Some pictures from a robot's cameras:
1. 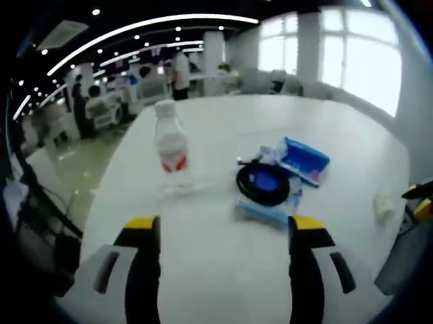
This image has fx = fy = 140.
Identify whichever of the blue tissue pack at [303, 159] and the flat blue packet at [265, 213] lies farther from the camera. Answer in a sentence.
The blue tissue pack, it's more distant.
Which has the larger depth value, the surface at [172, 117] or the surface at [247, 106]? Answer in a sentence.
The more distant is the surface at [247, 106].
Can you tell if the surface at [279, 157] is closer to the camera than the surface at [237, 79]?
yes
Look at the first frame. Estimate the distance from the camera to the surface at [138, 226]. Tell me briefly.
About 0.085 m.
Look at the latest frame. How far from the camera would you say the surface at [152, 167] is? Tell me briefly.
Maybe 0.338 m.
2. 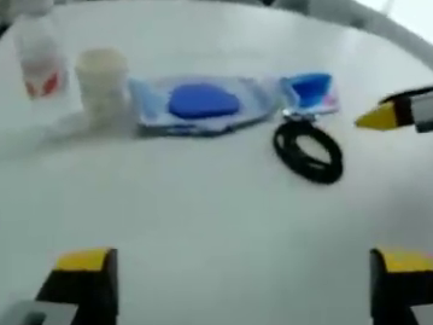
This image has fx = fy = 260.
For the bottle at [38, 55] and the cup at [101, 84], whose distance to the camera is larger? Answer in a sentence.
The cup is farther.
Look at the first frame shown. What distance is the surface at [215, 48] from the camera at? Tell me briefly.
Somewhere near 4.157 m.
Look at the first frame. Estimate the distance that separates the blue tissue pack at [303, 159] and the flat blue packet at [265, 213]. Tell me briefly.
Close to 0.172 m.
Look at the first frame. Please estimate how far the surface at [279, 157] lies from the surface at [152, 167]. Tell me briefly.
Estimated: 0.314 m.
